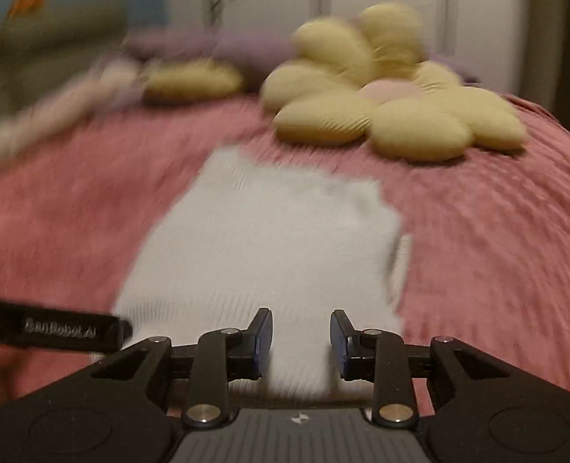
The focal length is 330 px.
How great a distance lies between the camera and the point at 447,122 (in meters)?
0.415

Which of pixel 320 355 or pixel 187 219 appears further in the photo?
pixel 187 219

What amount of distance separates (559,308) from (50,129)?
3.460 feet

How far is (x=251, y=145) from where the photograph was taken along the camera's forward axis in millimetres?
512

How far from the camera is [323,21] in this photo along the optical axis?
63.2 cm

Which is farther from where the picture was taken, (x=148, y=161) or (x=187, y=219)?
(x=148, y=161)

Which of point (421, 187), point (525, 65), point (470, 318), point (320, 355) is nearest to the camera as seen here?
point (320, 355)

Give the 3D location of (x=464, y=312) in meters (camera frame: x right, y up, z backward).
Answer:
(0.134, -0.060, -0.214)

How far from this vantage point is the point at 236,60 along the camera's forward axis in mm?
774

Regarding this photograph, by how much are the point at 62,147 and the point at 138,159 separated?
350 mm

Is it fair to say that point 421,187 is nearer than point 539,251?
No

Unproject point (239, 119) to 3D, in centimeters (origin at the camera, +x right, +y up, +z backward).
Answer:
(-9.5, 22.8, -63.8)

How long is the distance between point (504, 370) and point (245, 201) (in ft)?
0.850

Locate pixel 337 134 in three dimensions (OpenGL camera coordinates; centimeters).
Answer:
(7.9, 14.7, -47.8)

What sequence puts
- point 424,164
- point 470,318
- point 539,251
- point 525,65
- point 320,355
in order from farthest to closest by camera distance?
1. point 525,65
2. point 424,164
3. point 539,251
4. point 470,318
5. point 320,355

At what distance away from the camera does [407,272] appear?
256 mm

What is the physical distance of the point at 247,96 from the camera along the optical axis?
0.799m

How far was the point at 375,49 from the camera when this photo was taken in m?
0.626

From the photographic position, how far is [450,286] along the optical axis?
239 millimetres

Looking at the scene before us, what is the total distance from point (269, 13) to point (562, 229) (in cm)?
224.2

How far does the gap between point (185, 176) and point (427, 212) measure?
0.320 m

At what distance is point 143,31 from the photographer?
1.005m

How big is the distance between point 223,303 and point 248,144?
0.378 m
